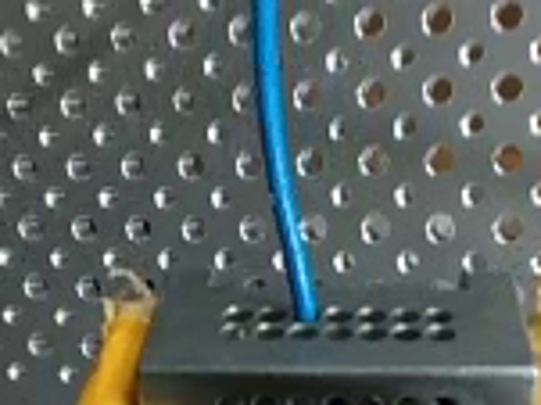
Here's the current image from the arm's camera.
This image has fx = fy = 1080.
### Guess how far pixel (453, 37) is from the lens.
Depth: 12.8 inches.

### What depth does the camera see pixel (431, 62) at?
12.9 inches or so.

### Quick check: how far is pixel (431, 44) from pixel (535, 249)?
They're about 2.7 inches apart.

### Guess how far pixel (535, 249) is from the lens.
12.7 inches.

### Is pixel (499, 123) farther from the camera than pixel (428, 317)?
Yes

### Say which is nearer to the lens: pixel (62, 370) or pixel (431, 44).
Pretty sure it's pixel (431, 44).

